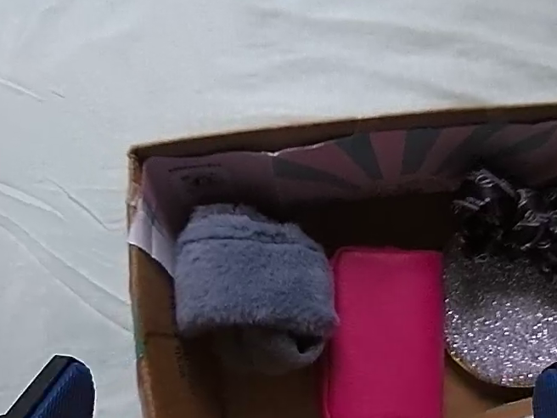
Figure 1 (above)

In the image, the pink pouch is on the right.
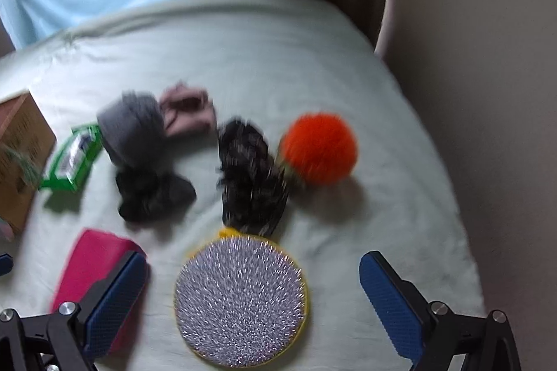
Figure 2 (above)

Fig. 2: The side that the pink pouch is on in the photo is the left.
